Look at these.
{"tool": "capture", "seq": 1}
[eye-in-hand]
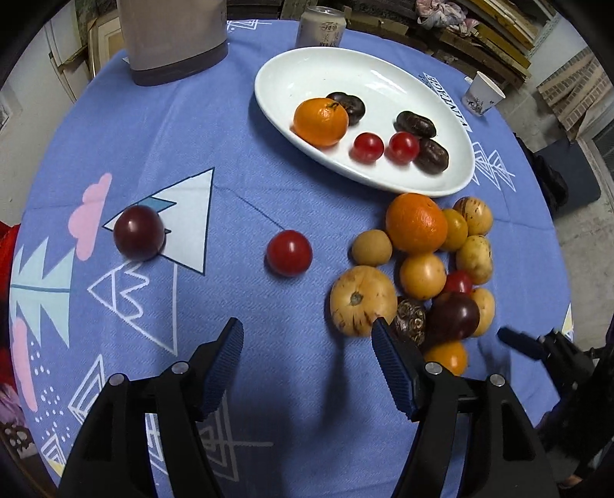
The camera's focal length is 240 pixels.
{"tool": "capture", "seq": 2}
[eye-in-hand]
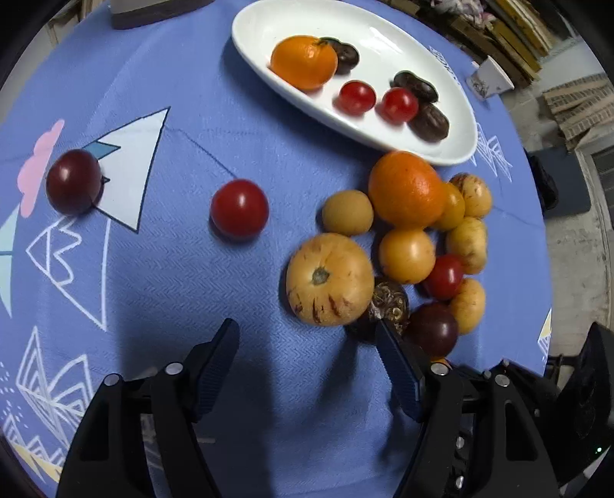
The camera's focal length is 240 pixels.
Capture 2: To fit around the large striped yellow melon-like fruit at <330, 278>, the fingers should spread 4cm.
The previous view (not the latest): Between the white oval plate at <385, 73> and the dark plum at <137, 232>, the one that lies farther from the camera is the white oval plate.
